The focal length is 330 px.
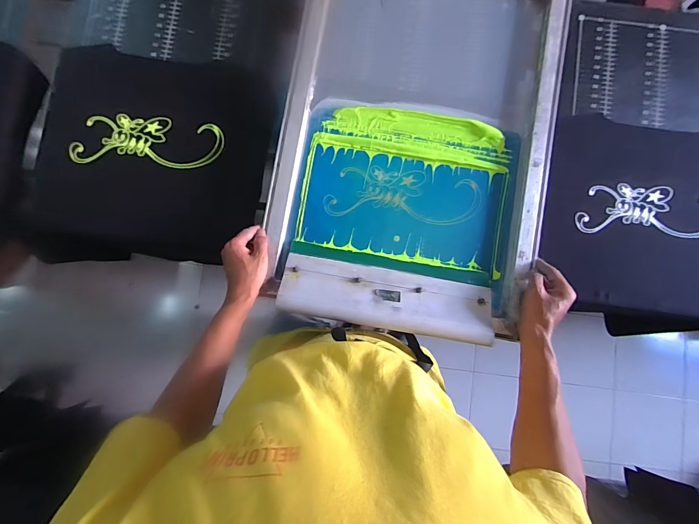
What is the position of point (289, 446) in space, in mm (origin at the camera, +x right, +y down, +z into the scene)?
(-47, 143, 256)

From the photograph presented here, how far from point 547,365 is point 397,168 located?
1.286 ft

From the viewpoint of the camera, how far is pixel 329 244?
0.578 m

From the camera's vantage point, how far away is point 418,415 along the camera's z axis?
314 mm

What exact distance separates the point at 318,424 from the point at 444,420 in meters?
0.123

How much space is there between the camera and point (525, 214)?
0.564m

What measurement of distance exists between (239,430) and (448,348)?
1.258 m

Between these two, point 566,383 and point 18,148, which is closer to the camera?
point 18,148

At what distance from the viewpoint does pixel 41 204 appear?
619 mm

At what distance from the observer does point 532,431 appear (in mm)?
458

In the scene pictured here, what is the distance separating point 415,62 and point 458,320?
0.494 m

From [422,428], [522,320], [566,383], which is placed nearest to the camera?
[422,428]

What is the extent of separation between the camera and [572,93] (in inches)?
24.99

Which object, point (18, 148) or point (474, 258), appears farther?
point (18, 148)

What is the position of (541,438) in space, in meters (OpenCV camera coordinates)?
(0.261, 0.239, 0.446)

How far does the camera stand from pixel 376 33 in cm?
61.4

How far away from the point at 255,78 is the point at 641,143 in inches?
30.80

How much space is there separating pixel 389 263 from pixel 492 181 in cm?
24.0

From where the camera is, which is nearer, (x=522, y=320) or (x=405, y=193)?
(x=522, y=320)

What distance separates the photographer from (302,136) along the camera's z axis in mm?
580

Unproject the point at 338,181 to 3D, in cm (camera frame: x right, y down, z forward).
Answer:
(-1.9, -14.4, 58.6)

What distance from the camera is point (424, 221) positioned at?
0.586 meters

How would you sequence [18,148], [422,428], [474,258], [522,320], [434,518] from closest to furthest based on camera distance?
[434,518] < [422,428] < [522,320] < [474,258] < [18,148]
